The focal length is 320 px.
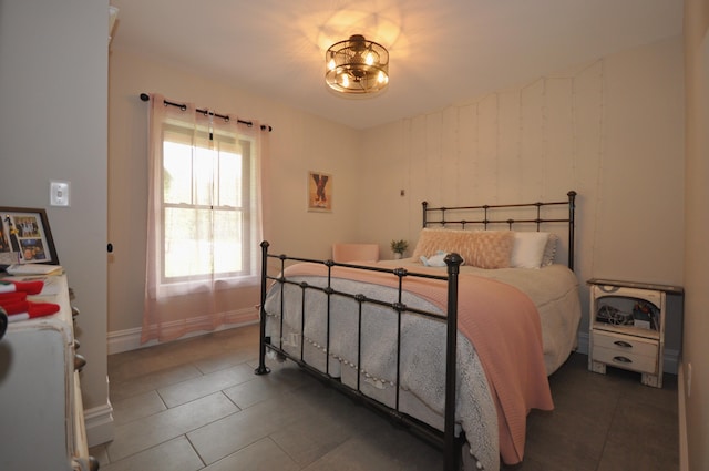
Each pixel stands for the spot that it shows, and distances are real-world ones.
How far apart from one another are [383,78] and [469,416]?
7.25ft

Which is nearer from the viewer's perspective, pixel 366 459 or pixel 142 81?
pixel 366 459

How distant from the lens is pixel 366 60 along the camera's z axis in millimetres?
2240

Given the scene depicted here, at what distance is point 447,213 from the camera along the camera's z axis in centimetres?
370

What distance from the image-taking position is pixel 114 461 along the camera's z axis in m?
1.43

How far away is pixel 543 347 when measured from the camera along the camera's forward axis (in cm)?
170

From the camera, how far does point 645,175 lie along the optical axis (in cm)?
249

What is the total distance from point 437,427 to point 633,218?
7.86 ft

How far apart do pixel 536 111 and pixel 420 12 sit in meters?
1.59

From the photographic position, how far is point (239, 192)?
3314mm

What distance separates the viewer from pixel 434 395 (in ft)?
4.29

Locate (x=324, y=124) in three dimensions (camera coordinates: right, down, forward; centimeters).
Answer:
(-40, -146, 420)

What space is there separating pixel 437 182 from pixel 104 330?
333cm

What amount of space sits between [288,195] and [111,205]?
1722 millimetres

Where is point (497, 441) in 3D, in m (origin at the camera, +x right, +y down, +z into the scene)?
(0.53, 0.76, 1.17)

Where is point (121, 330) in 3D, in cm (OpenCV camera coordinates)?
(-198, 81, 270)

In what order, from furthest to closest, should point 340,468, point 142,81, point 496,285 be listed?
point 142,81 > point 496,285 > point 340,468

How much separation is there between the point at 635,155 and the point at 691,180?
0.97 metres

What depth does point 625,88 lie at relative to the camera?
2.58 metres

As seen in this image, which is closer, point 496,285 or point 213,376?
point 496,285

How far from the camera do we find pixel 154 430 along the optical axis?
1.65 meters

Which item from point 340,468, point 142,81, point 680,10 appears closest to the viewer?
point 340,468

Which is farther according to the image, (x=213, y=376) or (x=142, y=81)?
(x=142, y=81)
